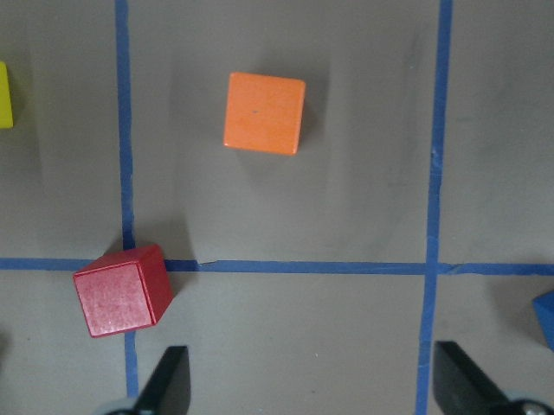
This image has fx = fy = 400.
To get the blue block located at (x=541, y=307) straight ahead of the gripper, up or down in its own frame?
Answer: Down
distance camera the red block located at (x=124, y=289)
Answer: 27.9 centimetres
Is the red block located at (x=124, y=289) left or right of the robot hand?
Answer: Left
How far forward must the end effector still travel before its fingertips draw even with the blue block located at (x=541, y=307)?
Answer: 15.9 centimetres
